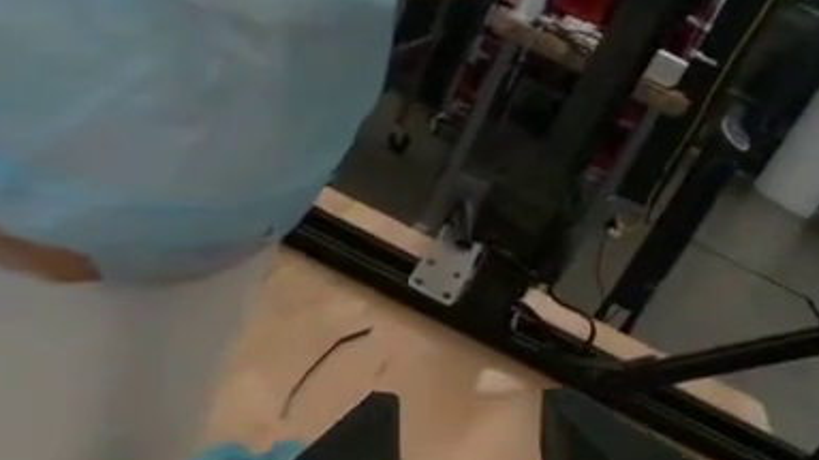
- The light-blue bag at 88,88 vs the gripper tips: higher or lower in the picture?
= higher
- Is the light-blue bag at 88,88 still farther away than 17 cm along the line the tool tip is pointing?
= no
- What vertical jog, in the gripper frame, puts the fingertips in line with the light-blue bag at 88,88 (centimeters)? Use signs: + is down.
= -4.4
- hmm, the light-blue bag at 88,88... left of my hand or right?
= left
